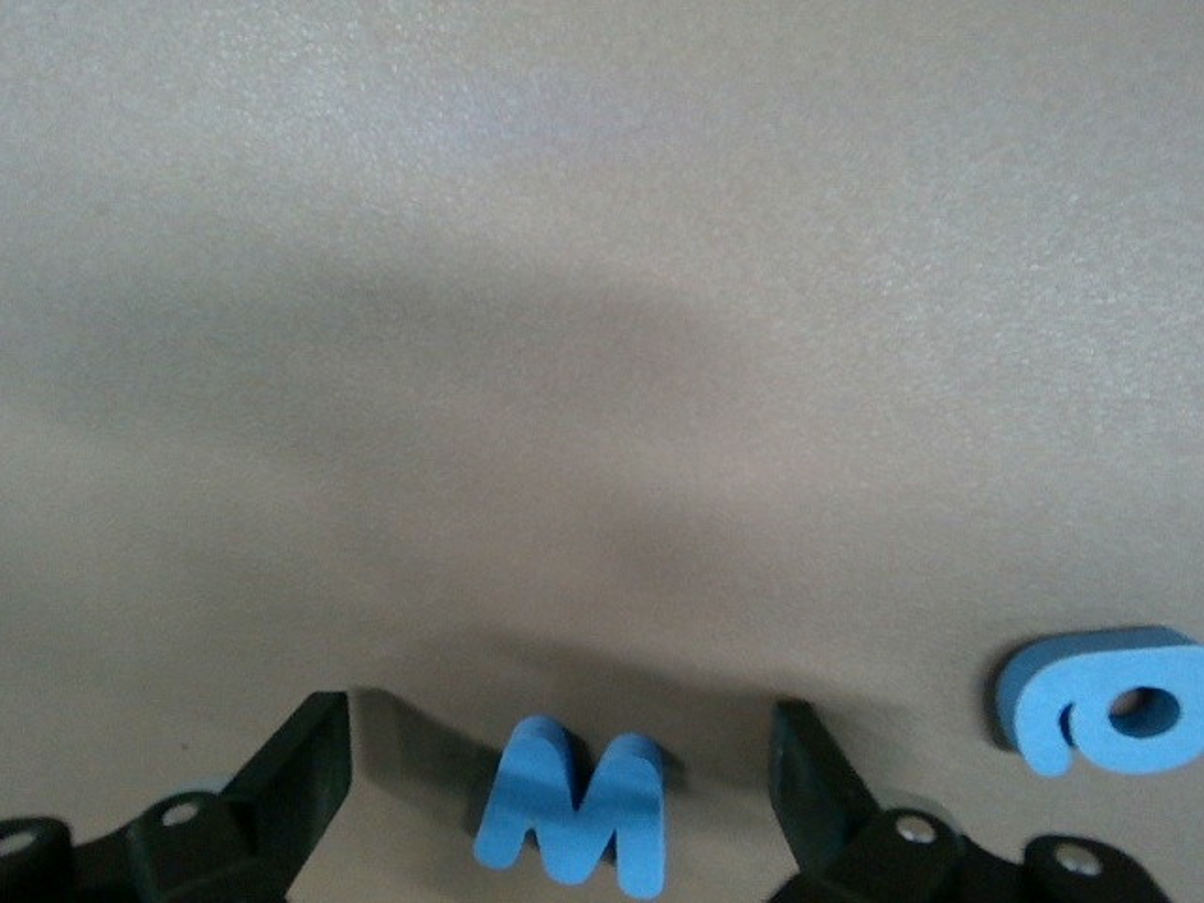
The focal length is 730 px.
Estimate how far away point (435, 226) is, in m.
0.130
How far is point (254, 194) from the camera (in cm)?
13.3
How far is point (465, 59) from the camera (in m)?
0.124
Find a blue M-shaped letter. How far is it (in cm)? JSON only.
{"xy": [533, 798], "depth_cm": 14.2}
